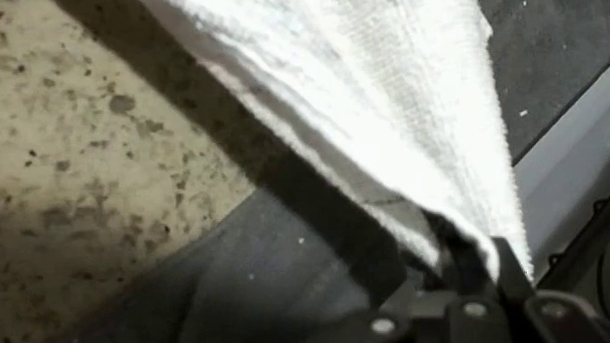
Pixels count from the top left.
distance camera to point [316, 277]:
26.2 centimeters
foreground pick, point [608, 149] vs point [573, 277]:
point [573, 277]
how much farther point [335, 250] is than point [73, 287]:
5.2 centimeters
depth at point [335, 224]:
26.8 centimeters
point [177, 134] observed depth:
23.3 centimeters
